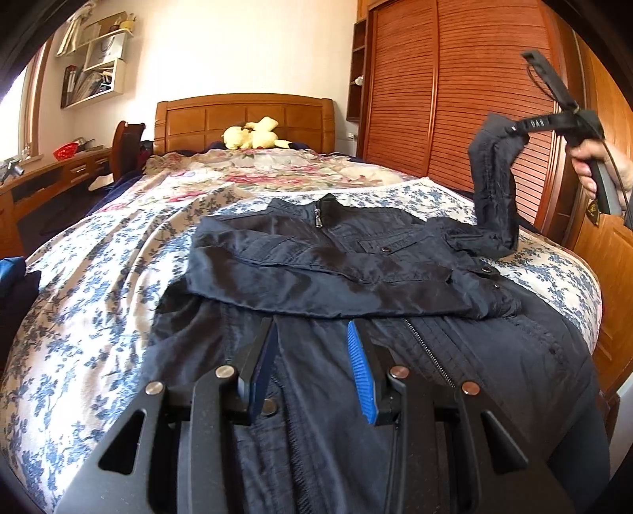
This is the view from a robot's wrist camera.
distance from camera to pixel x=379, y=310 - 24.2 centimetres
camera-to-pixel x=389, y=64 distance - 115.8 centimetres
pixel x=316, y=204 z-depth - 50.6 centimetres
